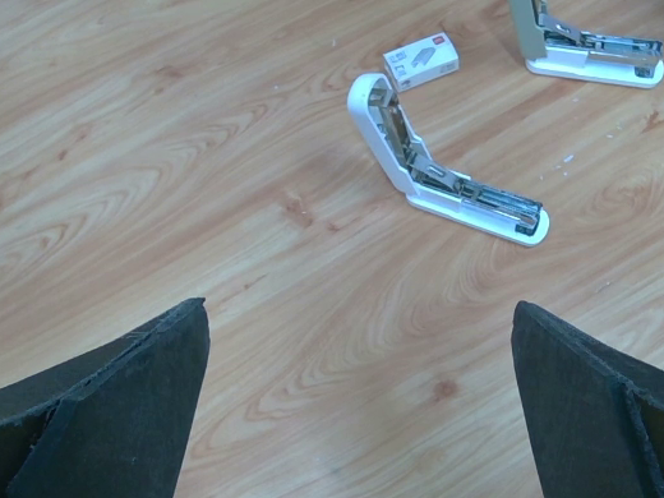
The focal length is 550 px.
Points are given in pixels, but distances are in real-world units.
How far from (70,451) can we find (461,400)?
31.3 cm

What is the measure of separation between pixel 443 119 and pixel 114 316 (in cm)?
29.3

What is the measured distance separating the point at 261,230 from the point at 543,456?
1.061 feet

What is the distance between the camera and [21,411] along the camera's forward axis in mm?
75

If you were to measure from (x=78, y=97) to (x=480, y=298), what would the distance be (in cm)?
38.1

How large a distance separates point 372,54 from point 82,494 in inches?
17.29

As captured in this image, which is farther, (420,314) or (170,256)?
(170,256)

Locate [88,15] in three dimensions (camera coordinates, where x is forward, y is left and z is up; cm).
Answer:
(52.3, 22.6, 21.7)

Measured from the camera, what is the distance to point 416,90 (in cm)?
44.8

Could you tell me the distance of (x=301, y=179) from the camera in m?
0.433

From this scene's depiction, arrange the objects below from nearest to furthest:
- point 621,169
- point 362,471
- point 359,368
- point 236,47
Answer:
1. point 362,471
2. point 359,368
3. point 621,169
4. point 236,47

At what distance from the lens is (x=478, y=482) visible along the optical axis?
0.341m

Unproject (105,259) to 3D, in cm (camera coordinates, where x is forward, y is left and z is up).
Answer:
(43.2, 17.3, -0.8)

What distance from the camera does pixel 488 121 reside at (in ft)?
1.409

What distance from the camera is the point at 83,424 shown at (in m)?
0.084

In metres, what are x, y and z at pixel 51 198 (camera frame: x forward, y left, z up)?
(0.458, 0.226, 0.041)

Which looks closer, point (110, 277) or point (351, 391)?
point (351, 391)

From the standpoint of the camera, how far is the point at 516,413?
1.153ft

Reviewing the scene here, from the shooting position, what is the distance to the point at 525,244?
15.24 inches

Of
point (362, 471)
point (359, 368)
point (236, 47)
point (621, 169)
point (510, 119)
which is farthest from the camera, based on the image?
point (236, 47)

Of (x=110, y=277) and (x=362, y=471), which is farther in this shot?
(x=110, y=277)

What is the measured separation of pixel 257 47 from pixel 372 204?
18.4cm

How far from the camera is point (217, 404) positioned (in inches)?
15.00
